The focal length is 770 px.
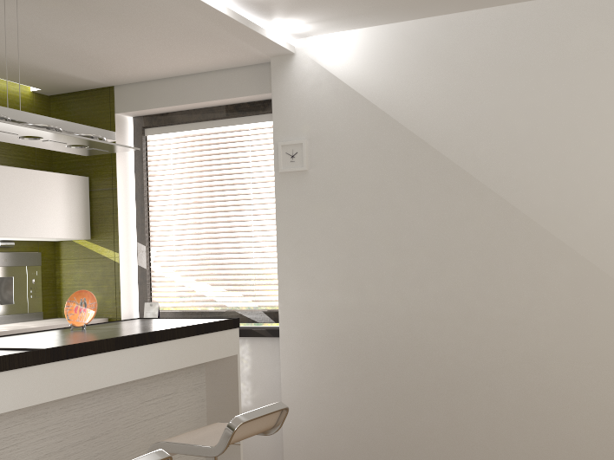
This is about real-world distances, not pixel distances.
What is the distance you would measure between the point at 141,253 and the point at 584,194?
2.95m

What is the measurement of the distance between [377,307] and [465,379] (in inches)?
24.8

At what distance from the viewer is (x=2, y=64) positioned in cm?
464

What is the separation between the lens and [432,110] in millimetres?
4270

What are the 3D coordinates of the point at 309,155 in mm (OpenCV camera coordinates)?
(13, -439, 4561)

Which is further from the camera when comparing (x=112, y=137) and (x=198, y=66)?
(x=198, y=66)

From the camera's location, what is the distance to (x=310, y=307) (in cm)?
453

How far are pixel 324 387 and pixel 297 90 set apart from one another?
1767 millimetres

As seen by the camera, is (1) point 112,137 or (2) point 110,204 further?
(2) point 110,204

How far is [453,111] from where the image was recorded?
166 inches

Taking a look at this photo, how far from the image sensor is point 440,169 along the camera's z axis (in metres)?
4.24

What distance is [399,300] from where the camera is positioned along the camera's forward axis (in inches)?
170

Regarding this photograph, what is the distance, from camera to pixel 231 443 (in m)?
2.89

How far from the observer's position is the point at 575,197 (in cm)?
395

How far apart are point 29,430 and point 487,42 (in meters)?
2.96

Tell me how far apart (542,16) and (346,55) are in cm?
109

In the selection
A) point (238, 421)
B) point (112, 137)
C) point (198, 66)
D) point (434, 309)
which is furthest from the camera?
point (198, 66)

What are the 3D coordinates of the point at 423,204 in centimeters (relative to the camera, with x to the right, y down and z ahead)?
(65, -14, 427)

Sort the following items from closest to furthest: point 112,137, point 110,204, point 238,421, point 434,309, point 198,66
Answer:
point 238,421
point 112,137
point 434,309
point 198,66
point 110,204

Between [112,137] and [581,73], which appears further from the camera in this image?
[581,73]

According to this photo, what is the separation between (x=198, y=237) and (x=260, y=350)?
0.94 meters

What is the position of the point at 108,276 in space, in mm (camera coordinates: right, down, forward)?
(-1360, 322, 5267)

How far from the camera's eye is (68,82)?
5.14 meters
